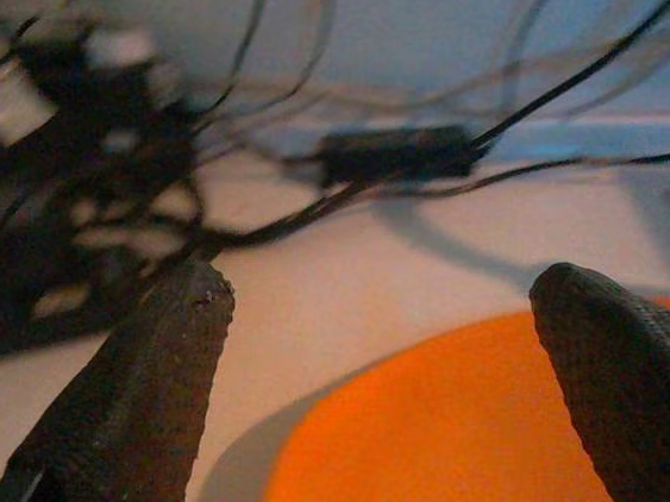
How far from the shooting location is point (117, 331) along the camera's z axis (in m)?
0.076

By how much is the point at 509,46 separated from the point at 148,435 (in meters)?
0.392

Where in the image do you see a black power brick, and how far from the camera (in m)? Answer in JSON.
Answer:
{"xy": [394, 154], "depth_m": 0.389}

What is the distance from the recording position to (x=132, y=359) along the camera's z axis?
2.66 inches

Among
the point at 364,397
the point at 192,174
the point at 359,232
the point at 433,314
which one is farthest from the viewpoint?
the point at 192,174

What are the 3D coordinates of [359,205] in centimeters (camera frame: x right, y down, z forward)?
(2.0, -3.5, 37.8)

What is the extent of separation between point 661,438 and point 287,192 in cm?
36.0

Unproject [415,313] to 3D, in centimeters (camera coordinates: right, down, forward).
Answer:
(4.5, 3.4, 26.8)

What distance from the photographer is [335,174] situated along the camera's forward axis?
0.395 m

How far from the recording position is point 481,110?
0.404 m

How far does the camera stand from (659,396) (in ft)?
0.209

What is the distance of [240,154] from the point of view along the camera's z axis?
46.7 cm

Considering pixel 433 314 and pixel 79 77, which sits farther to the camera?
pixel 79 77

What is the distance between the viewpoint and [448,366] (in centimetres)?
22.3

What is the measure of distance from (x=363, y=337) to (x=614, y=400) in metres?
0.183

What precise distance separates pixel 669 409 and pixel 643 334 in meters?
0.011

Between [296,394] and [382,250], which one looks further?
[382,250]

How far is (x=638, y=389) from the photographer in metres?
0.068
